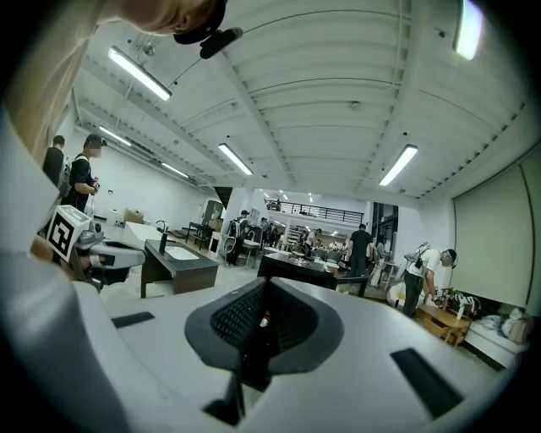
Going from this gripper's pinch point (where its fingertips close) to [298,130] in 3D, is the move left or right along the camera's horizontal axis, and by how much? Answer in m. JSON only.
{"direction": "right", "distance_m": 0.474}

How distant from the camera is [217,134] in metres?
2.300

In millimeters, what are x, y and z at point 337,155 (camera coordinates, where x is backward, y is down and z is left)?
(-2155, -1125, -1291)

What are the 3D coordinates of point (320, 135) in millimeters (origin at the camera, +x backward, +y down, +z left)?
(-1822, -1280, -828)

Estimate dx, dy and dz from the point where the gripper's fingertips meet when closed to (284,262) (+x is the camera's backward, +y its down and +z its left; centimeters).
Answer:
(-54.0, 20.3, -8.2)

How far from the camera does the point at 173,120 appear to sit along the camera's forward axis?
6.281 feet

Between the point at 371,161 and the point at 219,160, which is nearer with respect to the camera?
the point at 371,161

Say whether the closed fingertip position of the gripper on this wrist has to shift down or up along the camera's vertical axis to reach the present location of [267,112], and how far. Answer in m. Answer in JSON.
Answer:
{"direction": "up", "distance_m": 1.569}

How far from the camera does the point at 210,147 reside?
282.6cm

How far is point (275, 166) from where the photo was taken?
3.151 m

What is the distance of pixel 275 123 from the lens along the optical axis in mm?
1803

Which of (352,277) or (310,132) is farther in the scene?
(310,132)

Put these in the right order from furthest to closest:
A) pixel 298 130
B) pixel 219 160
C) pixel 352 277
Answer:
pixel 219 160
pixel 298 130
pixel 352 277

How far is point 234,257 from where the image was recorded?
3.290 meters

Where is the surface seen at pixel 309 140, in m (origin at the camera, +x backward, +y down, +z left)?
(-2.017, -1.286, -0.696)

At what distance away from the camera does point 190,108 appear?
163.5 centimetres

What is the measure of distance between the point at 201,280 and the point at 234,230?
2388 mm

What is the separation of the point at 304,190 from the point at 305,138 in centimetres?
183.8

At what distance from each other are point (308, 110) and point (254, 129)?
1.032 m

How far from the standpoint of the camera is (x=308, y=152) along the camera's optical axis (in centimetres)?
234.1

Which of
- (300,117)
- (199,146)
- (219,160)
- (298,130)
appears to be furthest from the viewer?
(219,160)

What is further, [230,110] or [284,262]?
[230,110]

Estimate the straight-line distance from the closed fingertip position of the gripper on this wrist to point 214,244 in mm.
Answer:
4221

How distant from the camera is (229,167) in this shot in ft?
12.256

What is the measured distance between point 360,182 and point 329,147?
1.472 meters

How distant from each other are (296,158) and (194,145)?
2.400 meters

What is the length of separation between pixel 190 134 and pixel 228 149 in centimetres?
113.9
